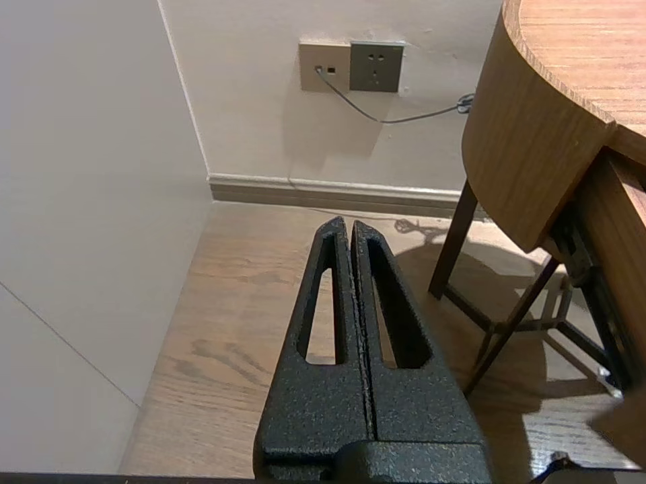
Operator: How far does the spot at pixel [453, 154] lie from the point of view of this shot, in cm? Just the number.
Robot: 87
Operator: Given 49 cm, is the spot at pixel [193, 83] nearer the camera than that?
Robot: no
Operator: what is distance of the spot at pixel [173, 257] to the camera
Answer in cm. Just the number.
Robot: 84
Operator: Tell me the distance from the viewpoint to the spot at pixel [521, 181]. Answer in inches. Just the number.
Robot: 16
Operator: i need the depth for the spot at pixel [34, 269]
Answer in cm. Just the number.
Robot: 49
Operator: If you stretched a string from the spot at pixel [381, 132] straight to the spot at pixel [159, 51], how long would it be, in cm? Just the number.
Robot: 42
